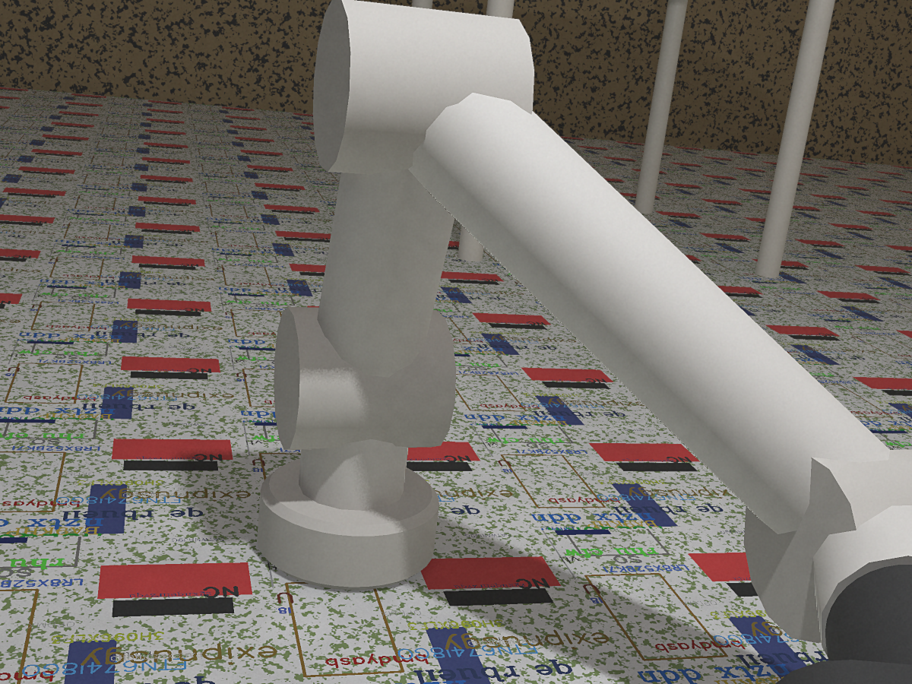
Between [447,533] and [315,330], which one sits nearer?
[315,330]

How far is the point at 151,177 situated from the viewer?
151.2cm

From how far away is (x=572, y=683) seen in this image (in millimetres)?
480

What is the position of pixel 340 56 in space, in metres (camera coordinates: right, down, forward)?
(-0.045, -0.111, 0.432)

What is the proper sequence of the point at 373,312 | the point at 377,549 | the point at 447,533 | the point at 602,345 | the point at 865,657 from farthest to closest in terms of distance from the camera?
the point at 447,533 > the point at 377,549 > the point at 373,312 > the point at 602,345 > the point at 865,657

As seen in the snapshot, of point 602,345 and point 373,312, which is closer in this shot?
point 602,345

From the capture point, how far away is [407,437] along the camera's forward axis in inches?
20.94

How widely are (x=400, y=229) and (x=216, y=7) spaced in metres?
2.062

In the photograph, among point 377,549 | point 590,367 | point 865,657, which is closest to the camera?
point 865,657

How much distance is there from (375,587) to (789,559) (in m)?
0.208

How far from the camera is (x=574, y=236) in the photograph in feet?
1.372

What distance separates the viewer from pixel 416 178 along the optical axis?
0.454m

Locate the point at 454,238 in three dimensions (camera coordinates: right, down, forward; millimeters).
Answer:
(-2, -127, 1354)

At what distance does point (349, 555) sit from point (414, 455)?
179mm

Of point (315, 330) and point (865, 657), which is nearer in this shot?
point (865, 657)

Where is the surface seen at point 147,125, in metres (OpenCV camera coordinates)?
(-0.559, -0.393, 2.004)

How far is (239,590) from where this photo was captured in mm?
521

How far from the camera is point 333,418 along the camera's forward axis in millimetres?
511

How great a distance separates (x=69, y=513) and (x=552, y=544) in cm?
25.6

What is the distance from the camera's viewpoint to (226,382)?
78.5cm

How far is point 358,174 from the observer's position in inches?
18.15

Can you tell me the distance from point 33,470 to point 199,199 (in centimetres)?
83.2

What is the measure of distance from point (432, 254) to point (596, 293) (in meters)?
0.094
